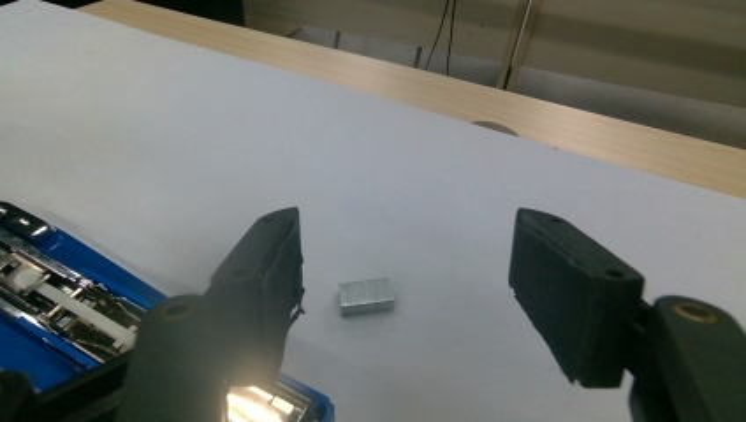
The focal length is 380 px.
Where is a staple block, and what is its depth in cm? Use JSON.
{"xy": [366, 296], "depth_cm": 17.1}
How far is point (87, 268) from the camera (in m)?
0.18
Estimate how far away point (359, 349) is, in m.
0.16
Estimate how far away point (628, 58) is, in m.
1.17
